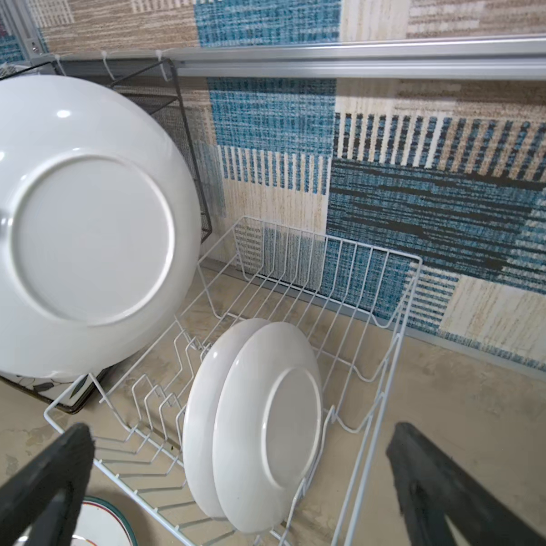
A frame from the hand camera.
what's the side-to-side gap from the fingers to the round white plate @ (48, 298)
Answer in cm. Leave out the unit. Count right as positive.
-12.1
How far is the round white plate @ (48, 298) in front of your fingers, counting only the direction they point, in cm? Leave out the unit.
10.6
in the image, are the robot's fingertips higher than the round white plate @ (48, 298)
no
